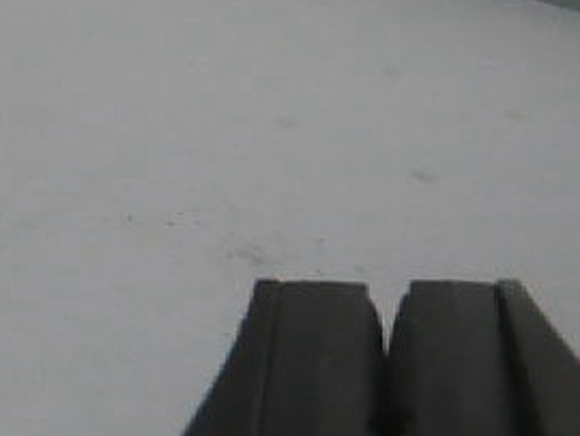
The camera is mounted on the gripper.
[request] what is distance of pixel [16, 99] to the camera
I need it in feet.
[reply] About 7.5 feet
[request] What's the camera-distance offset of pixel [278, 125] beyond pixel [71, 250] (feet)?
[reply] About 1.5 feet
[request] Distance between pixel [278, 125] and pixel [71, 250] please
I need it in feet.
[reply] About 2.0 feet
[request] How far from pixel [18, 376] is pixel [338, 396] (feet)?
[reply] About 4.8 feet
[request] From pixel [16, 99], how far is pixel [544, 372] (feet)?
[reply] About 7.5 feet
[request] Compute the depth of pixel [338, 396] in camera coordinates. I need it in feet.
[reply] About 0.4 feet
